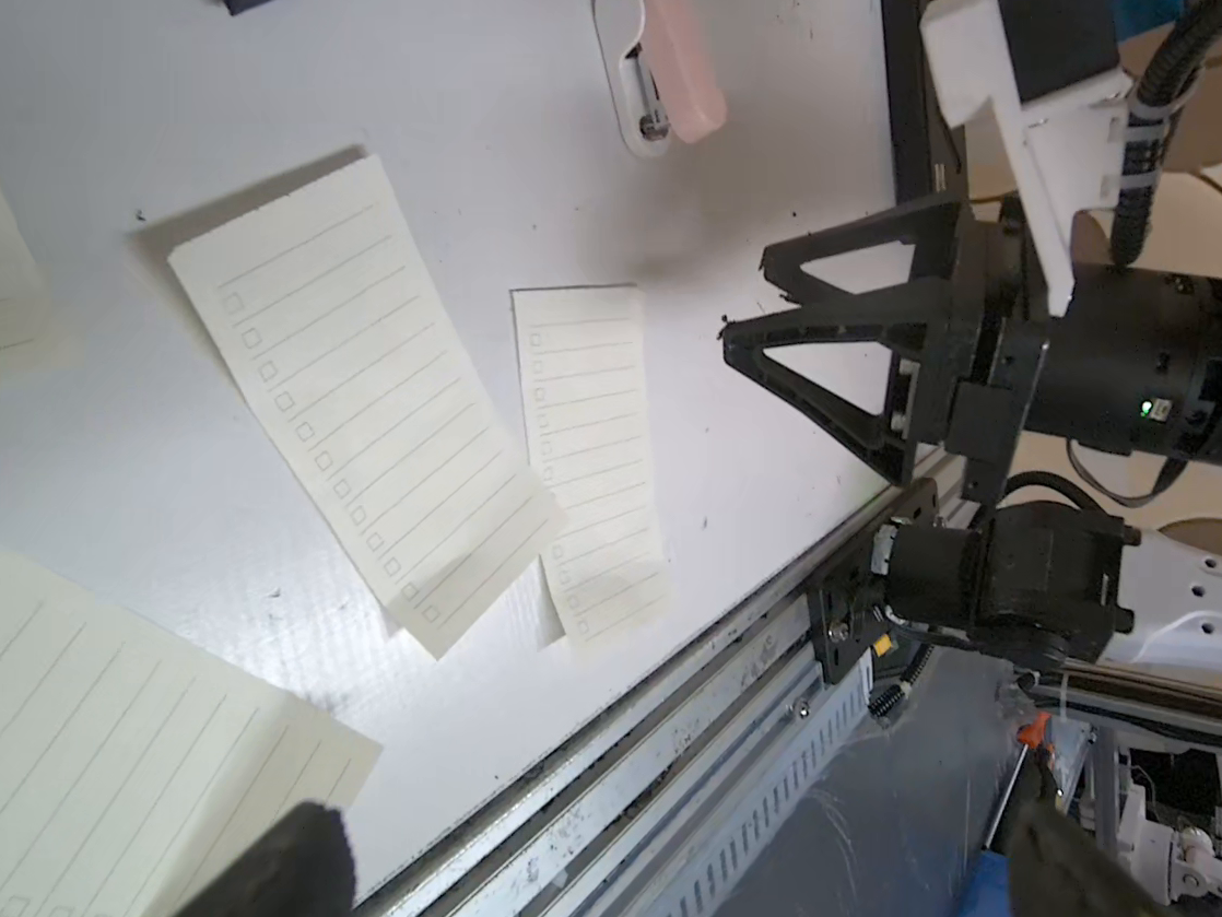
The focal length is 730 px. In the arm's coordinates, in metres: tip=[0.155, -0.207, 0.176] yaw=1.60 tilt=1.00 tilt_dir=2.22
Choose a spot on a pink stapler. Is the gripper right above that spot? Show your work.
Pink stapler: at (662, 81)
Where the gripper would land: (198, 646)
Offset right in the image ≈ 0.151 m
Offset up in the image ≈ 0.191 m
Image right, in the arm's axes = (cos(yaw), sin(yaw)) = (cos(1.60), sin(1.60)) = (-0.029, 1.000)
Image up, in the arm's axes = (-sin(yaw), cos(yaw)) = (-1.000, -0.029)
Move = offset right * image right + offset up * image up = 0.151 * (-0.029, 1.000) + 0.191 * (-1.000, -0.029) = (-0.195, 0.145) m
New position = tip + move = (0.155, -0.207) + (-0.195, 0.145) = (-0.040, -0.062) m
Distance to move = sqrt((-0.195)^2 + 0.145^2) = 0.243 m
Lined up (within 0.02 m)? 0.243 >= 0.02, so no
